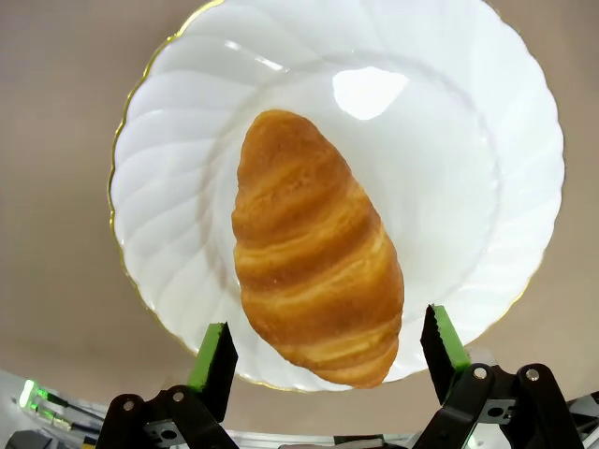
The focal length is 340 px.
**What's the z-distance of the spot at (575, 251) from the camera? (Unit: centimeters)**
I'd say 18.6 centimetres.

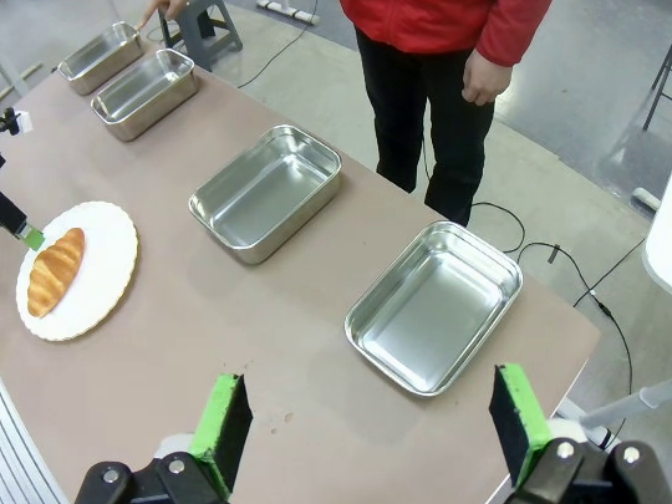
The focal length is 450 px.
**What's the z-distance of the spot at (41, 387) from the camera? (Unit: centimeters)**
I'd say 49.9 centimetres.

